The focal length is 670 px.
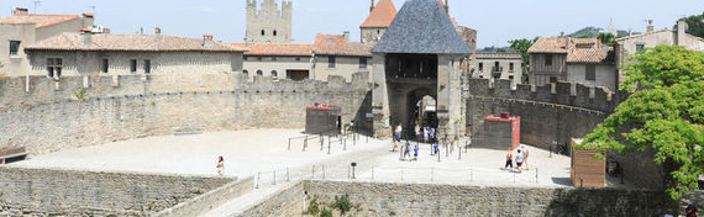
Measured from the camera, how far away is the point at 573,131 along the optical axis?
1145 inches

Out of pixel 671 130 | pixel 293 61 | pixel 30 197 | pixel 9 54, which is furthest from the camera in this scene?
pixel 293 61

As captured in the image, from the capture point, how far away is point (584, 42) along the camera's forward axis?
151 ft

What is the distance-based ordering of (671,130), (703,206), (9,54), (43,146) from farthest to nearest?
1. (9,54)
2. (43,146)
3. (703,206)
4. (671,130)

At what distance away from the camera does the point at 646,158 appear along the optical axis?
22.6m

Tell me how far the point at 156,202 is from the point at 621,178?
16.6 metres

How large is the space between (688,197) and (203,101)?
25485 millimetres

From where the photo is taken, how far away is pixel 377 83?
34318 mm

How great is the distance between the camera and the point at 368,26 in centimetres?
6545

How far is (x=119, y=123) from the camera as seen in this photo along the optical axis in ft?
116

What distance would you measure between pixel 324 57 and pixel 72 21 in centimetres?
1943

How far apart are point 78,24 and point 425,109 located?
26.1 meters

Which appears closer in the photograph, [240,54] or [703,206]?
[703,206]

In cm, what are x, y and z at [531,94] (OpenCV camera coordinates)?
(900, -71, 3266)

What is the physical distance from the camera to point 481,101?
34839 millimetres

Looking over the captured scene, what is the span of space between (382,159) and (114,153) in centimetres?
1221

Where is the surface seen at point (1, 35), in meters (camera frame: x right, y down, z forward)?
(-18.74, -3.99, 38.50)

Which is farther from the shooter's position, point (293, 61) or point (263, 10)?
point (263, 10)

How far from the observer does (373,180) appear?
24.0 metres

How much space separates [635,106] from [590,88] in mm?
9078

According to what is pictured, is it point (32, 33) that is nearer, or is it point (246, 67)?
point (32, 33)

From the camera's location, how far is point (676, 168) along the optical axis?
20.3 meters

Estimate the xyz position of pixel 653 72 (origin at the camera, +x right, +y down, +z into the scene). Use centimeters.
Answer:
(1007, -121, 2130)
